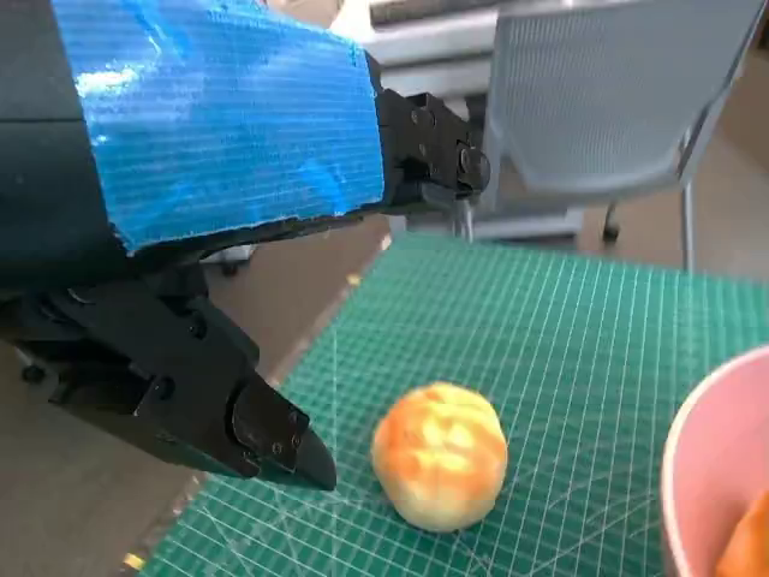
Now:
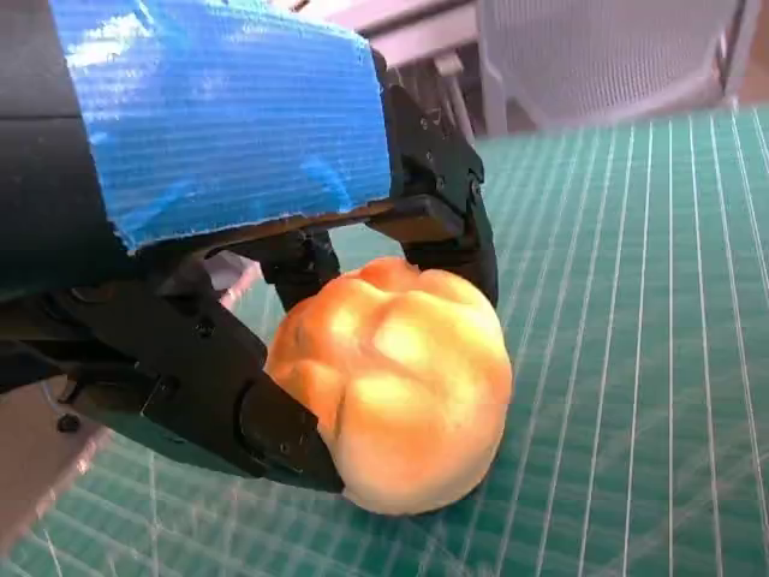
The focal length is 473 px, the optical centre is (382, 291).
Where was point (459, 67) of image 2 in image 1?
[465, 115]
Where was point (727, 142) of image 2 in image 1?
[655, 297]
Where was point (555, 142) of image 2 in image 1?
[546, 262]
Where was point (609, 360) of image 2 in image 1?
[562, 445]
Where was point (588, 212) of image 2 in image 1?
[561, 333]
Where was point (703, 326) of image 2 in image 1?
[615, 433]
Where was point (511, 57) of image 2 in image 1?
[513, 118]
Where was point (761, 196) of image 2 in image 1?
[665, 347]
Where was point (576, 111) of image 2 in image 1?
[559, 172]
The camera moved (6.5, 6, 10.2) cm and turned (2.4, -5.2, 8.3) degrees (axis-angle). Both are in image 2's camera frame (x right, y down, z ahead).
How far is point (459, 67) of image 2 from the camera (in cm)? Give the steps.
In image 1: (465, 115)
Lens distortion: small
Without the rotation = (465, 115) rotated by (-2.4, 5.2, -8.3) degrees = (483, 121)
Shift in y = 121 - 67 = 54 px
Pixels from centre = 121 - 291 = -170 px
Depth = (focal length * move down - pixels from centre * move ahead) / shift = (473 * 6 - (-170) * 10.2) / 54 = (2838 - (-1734)) / 54 = 4572 / 54 = 84.7 cm
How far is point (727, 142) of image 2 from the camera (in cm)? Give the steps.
In image 1: (655, 297)
Lens distortion: small
Without the rotation = (655, 297) rotated by (-2.4, 5.2, -8.3) degrees = (715, 273)
Shift in y = 273 - 142 = 131 px
Pixels from centre = 273 - 291 = -18 px
Depth = (focal length * move down - pixels from centre * move ahead) / shift = (473 * 6 - (-18) * 10.2) / 131 = (2838 - (-183.6)) / 131 = 3021.6 / 131 = 23.1 cm
